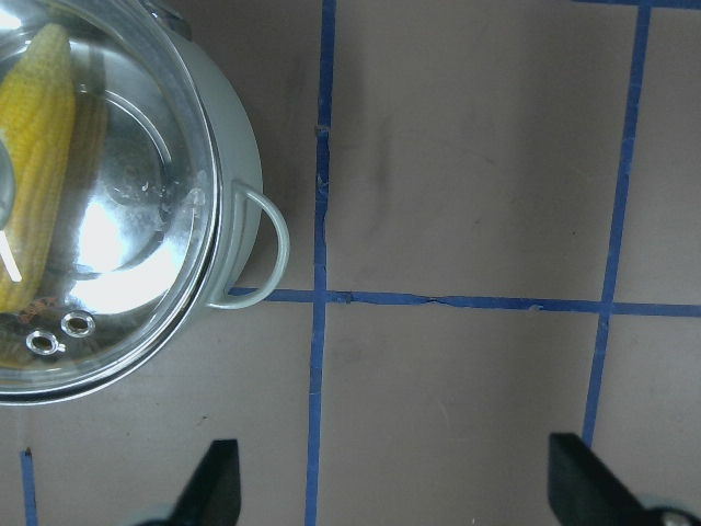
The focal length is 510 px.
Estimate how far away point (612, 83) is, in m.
0.386
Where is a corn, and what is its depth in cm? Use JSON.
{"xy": [38, 143], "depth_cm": 29.9}
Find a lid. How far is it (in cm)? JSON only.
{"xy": [122, 253], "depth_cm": 35.4}
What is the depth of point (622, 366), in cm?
42.9
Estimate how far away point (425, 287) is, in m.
0.413
